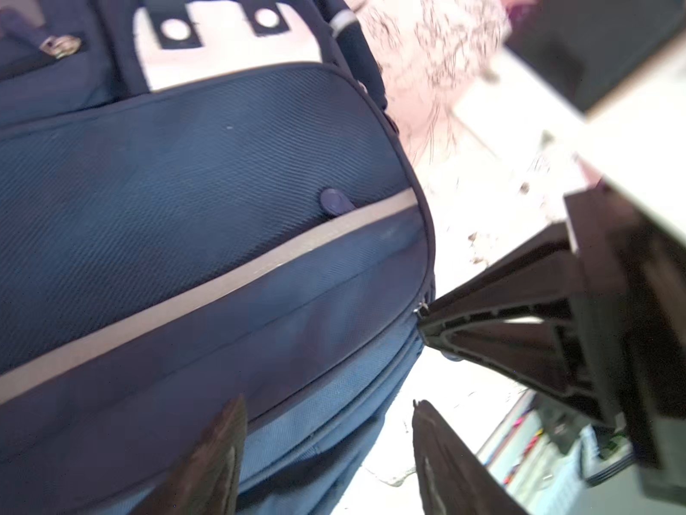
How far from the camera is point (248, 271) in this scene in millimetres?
145

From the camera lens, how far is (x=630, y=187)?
0.079m

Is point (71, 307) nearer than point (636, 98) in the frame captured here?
No

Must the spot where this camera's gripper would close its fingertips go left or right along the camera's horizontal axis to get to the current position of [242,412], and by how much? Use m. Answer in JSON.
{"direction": "left", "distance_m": 0.025}

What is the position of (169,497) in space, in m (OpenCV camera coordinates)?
(-0.035, 0.045, 0.057)

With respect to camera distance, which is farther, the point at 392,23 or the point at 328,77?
the point at 392,23

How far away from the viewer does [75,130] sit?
130 millimetres

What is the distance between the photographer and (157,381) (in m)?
0.127

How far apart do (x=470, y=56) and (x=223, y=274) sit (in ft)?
1.622

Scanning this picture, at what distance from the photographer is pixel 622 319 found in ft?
0.323

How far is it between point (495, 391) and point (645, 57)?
35.5 centimetres

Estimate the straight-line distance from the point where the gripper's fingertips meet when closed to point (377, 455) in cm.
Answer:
21.7

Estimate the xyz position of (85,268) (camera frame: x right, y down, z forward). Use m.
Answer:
(-0.114, 0.004, 0.121)

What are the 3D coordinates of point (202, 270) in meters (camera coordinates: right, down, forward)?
(-0.070, 0.006, 0.139)

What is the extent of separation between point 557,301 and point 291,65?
17.8cm

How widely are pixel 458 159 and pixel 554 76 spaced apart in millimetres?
342

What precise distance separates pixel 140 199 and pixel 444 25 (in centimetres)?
49.1

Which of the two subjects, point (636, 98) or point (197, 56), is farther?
point (197, 56)

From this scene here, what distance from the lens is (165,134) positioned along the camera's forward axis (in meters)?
0.141

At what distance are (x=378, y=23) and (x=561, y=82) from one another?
386 millimetres

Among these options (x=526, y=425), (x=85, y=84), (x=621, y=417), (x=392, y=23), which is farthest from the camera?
(x=392, y=23)

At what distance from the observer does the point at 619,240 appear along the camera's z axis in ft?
0.360

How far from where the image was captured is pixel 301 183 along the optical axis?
0.165 meters

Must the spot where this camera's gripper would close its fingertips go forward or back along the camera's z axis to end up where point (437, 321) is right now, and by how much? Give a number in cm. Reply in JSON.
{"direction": "forward", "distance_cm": 5.5}

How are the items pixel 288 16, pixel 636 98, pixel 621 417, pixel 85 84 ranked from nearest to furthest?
pixel 636 98, pixel 621 417, pixel 85 84, pixel 288 16

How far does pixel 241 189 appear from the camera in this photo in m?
0.151

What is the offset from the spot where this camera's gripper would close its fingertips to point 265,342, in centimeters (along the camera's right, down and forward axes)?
(-3.4, -0.9, 5.0)
